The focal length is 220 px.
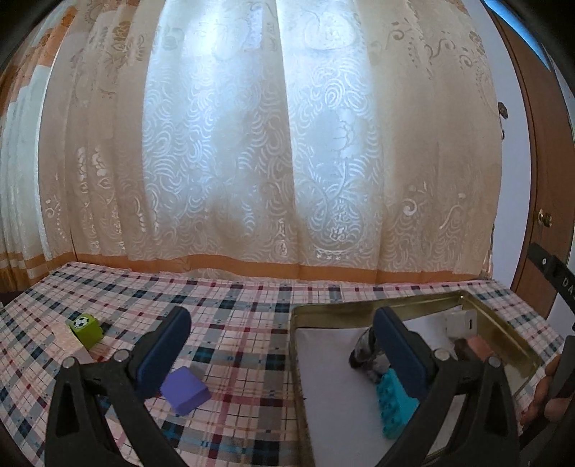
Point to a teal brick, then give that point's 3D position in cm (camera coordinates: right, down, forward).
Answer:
[395,406], at (9.1, 12.9, 12.3)

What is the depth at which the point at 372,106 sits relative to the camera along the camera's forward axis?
0.270m

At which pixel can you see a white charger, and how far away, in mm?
(461, 323), 193 mm

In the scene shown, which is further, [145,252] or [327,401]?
[145,252]

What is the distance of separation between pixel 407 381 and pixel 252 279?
13.53 inches

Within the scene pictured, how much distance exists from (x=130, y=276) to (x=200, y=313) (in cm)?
21.3

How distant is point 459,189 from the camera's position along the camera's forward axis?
30.2 cm

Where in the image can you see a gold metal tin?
(503, 325)

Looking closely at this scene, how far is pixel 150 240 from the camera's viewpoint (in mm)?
375

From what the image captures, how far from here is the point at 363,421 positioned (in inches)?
5.34

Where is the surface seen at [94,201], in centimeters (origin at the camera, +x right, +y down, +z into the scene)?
(-41.8, -9.9, 35.2)

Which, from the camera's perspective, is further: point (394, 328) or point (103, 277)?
point (103, 277)

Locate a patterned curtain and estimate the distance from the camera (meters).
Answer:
(270, 143), 0.301 meters

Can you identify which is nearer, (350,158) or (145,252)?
(350,158)

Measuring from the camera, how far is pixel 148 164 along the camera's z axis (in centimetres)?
31.2

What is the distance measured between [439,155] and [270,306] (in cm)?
38.9

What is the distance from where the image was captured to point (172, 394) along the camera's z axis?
0.145 meters

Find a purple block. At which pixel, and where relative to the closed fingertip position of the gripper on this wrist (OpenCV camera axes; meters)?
[185, 395], offset (-0.084, 0.097, 0.016)

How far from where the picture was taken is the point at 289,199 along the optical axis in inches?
13.50

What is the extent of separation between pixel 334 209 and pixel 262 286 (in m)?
0.178

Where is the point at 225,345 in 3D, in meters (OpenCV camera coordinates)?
(-0.067, 0.120, 0.241)

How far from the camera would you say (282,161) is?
315 mm

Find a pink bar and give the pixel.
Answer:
[480,346]
